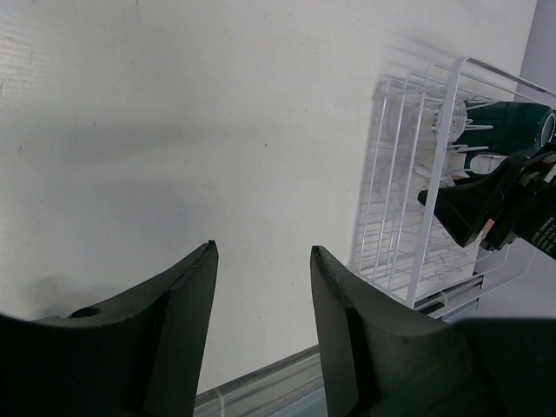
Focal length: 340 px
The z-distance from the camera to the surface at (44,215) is 10 in.
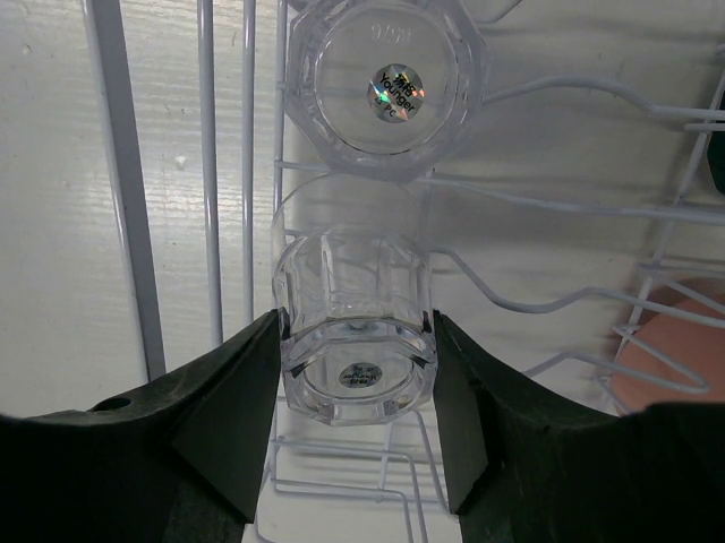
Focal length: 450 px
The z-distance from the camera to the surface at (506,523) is 3 in.
